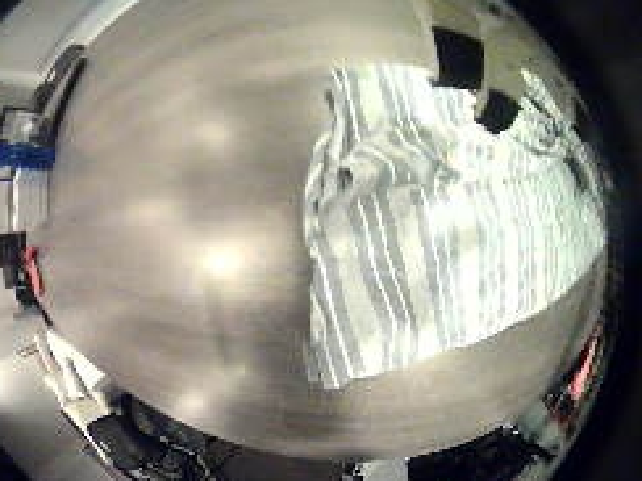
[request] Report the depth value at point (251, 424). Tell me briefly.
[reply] 0.196 meters from the camera.
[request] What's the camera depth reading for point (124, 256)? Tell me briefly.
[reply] About 0.190 meters from the camera.
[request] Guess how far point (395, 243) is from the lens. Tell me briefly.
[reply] It's about 0.166 meters away.
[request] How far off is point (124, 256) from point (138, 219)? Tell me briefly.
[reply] Straight line: 0.064 meters.
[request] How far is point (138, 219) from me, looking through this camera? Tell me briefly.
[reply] Roughly 0.187 meters.
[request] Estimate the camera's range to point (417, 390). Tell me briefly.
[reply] Point (417, 390) sits about 0.188 meters away.
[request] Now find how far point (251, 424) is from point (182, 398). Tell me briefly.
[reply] approx 0.122 meters
